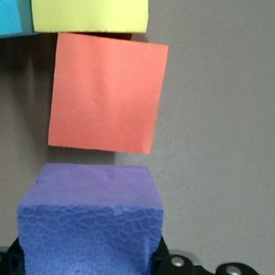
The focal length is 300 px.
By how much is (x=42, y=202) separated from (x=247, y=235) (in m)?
0.22

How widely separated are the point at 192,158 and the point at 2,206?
0.16 m

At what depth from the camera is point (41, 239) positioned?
0.12 m

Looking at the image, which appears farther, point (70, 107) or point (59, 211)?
point (70, 107)

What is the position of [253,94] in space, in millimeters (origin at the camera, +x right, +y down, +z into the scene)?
(88, -33, 238)

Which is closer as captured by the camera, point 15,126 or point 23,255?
point 23,255

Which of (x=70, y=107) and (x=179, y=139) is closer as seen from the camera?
(x=70, y=107)

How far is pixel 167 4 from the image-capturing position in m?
0.21

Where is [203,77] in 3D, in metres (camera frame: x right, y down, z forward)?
(0.048, -0.045, 0.228)

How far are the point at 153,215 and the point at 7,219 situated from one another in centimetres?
16.7

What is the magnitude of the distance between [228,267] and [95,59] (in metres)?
0.11

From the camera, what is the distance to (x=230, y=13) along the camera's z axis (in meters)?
0.22

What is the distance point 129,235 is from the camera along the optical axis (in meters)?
0.12

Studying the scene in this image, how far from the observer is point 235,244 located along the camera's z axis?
0.921ft

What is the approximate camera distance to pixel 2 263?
110 millimetres

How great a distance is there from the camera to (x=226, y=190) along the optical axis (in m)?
0.26

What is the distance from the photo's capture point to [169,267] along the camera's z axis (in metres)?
0.11

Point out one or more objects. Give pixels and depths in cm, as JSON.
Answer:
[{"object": "purple block", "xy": [91, 238], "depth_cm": 12.4}]
